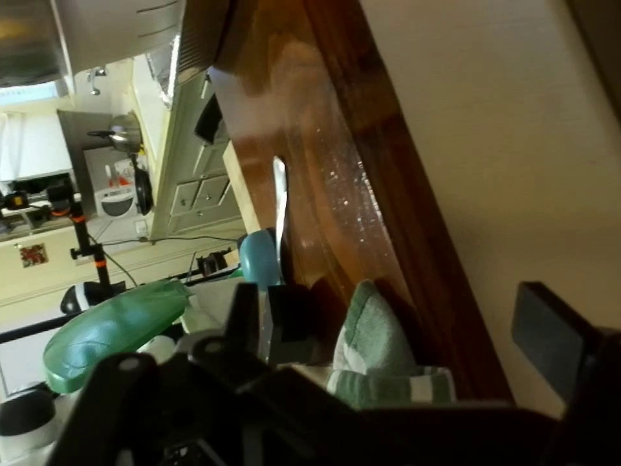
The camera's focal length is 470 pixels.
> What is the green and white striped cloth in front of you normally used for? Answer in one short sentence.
It is normally used for drying or wiping things.
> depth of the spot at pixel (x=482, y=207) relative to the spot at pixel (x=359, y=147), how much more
About 0.052 metres
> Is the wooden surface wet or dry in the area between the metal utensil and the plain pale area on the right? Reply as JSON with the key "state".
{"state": "wet"}
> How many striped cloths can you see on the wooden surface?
Just one.
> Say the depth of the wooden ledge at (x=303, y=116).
About 0.408 metres
